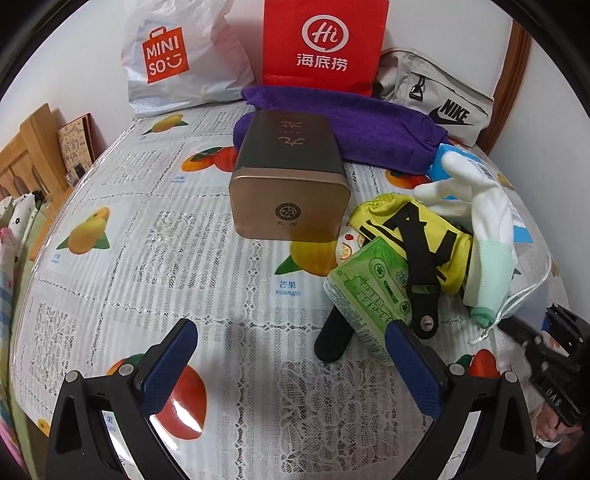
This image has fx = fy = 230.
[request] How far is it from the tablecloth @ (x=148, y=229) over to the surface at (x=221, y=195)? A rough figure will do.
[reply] 3 in.
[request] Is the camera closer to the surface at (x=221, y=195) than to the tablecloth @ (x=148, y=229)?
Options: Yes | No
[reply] No
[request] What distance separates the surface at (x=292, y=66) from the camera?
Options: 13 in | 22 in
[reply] 13 in
